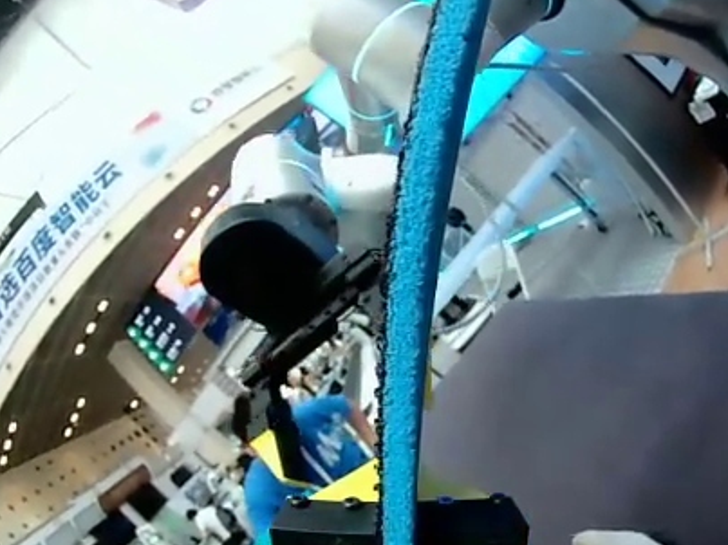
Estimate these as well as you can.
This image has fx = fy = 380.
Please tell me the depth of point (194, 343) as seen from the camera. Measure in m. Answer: ~7.182 m
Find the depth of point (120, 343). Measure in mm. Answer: ~6735 mm
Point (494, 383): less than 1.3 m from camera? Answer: yes
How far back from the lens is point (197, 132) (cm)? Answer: ~618.0 cm
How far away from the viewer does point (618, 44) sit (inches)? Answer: ~15.1 in
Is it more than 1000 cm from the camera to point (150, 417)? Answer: no
